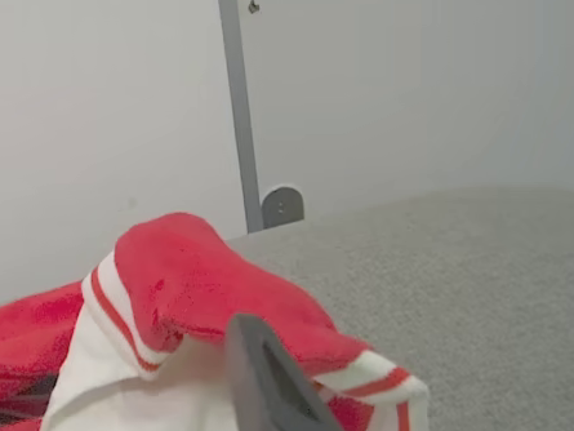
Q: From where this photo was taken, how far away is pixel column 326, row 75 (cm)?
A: approximately 63.5 cm
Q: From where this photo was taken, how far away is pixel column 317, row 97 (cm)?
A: approximately 64.1 cm
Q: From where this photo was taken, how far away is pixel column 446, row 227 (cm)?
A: approximately 39.8 cm
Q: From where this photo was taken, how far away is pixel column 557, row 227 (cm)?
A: approximately 39.6 cm
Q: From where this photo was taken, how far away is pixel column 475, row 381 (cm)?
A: approximately 28.5 cm
